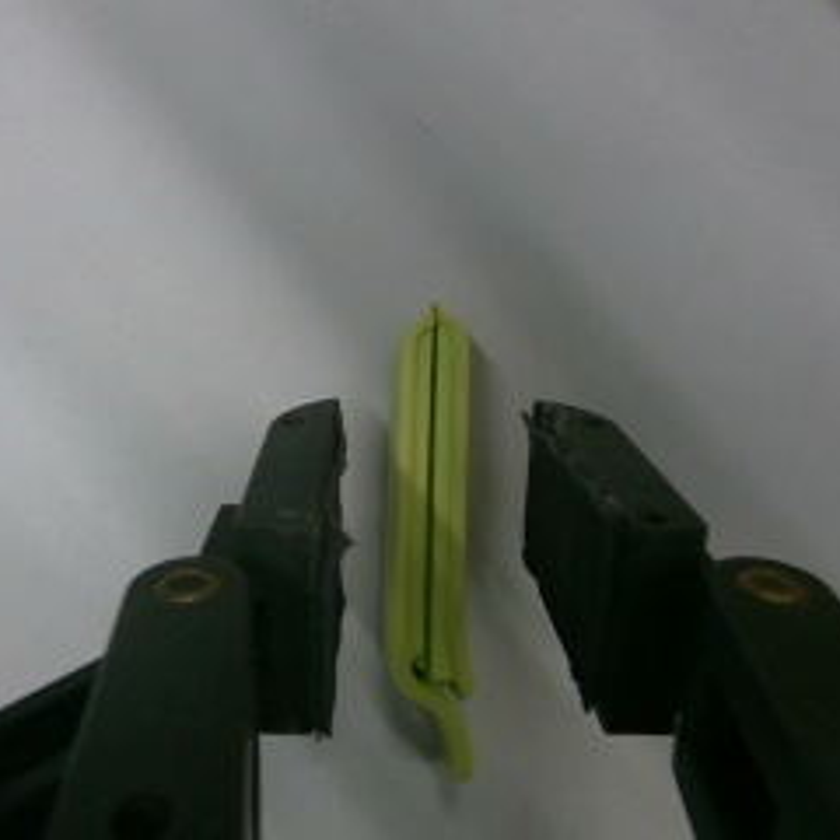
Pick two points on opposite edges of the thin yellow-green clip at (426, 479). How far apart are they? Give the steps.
Actual size ≈ 5.6 cm
Edges: (423, 323), (431, 712)
Apparent size = √((431 - 423)² + (712 - 323)²) = 389 px
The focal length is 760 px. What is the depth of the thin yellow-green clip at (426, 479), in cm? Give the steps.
Depth = focal length × actual size / apparent size = 760 × 5.6 / 389 = 10.9 cm
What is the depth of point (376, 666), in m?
0.117
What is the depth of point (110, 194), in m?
0.126
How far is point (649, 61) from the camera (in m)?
0.137
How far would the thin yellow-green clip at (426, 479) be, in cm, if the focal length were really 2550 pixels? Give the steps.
Depth = focal length × actual size / apparent size = 2550 × 5.6 / 389 = 36.7 cm
